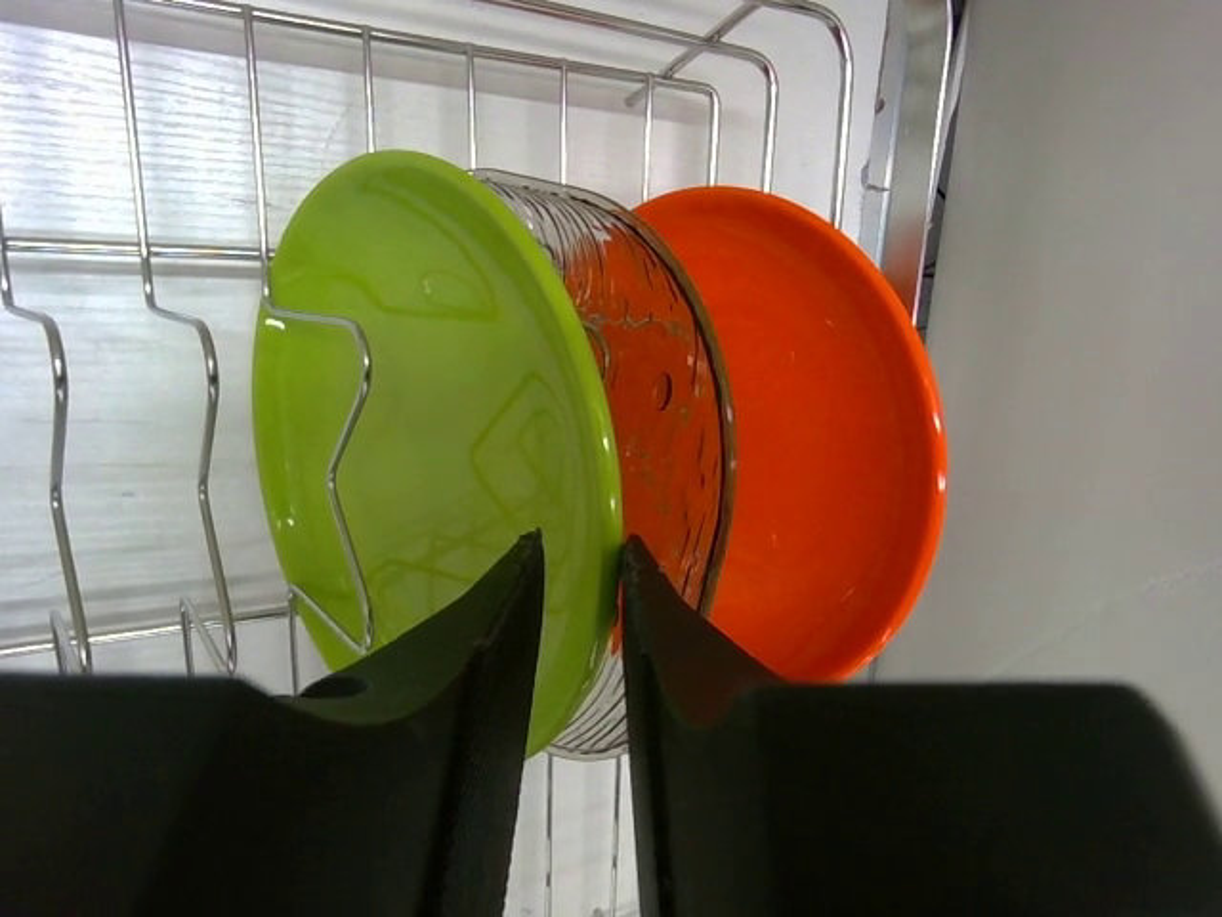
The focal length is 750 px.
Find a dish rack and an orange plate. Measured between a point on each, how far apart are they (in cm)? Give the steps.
Dish rack: pixel (172, 125), depth ≈ 21.2 cm
Orange plate: pixel (842, 444), depth ≈ 19.3 cm
Difference across the image ≈ 20.7 cm
Depth difference = 21.2 - 19.3 = 1.9 cm
Distance = √(difference across the image² + depth difference²) = √(20.7² + 1.9²) = 20.8 cm
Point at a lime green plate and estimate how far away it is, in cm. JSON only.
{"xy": [482, 444], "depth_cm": 16.7}
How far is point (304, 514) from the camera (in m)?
0.224
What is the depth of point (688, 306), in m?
0.147
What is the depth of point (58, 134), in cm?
20.1
